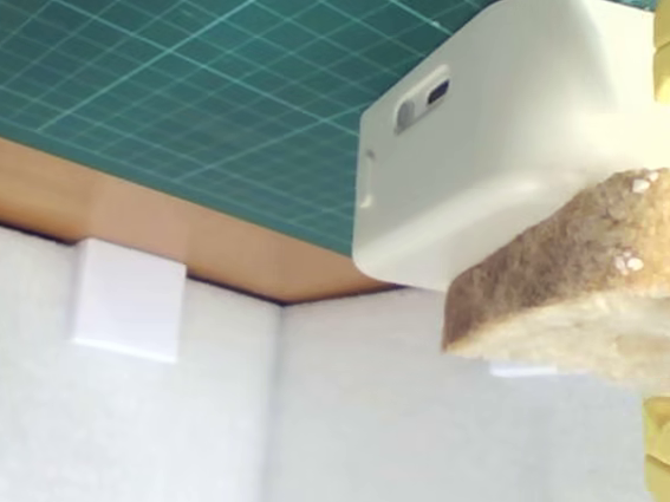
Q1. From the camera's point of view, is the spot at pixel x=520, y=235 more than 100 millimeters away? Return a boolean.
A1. True

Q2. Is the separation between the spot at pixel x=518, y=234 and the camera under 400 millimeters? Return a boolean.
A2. True

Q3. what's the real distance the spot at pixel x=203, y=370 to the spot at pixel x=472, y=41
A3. Approximately 343 millimeters.

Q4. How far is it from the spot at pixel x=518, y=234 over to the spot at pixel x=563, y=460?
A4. Approximately 220 millimeters.

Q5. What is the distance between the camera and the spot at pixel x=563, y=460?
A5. Approximately 449 millimeters.

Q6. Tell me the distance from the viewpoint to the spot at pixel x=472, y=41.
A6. Approximately 263 millimeters.

